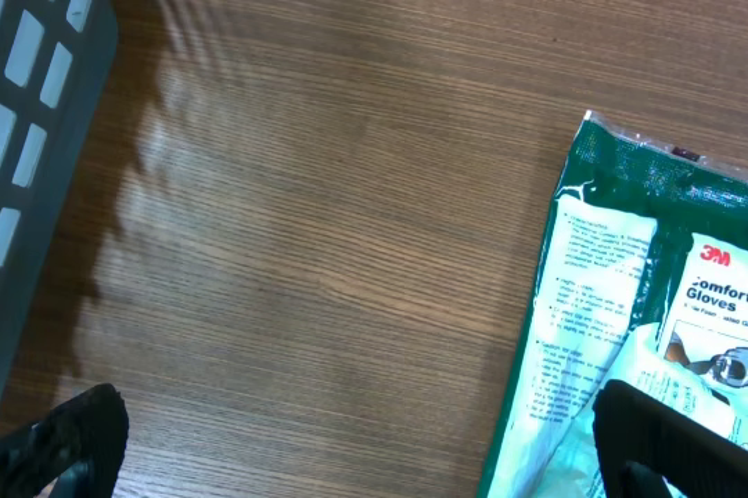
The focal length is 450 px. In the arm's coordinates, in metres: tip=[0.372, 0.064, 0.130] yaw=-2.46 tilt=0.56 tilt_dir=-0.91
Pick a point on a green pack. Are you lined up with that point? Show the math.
Green pack: pixel (669, 255)
Going straight down, the gripper lands at: (350, 342)
Offset right in the image ≈ 0.164 m
Offset up in the image ≈ 0.046 m
Image right, in the arm's axes = (cos(yaw), sin(yaw)) = (cos(-2.46), sin(-2.46)) = (-0.777, -0.630)
Image up, in the arm's axes = (-sin(yaw), cos(yaw)) = (0.630, -0.777)
Move = offset right × image right + offset up × image up = 0.164 × (-0.777, -0.630) + 0.046 × (0.630, -0.777) = (-0.098, -0.139) m
Target = tip + move = (0.372, 0.064) + (-0.098, -0.139) = (0.274, -0.075) m
Distance to move = √((-0.098)² + (-0.139)²) = 0.170 m
Lined up (within 0.02 m)? 0.170 ≥ 0.02, so no
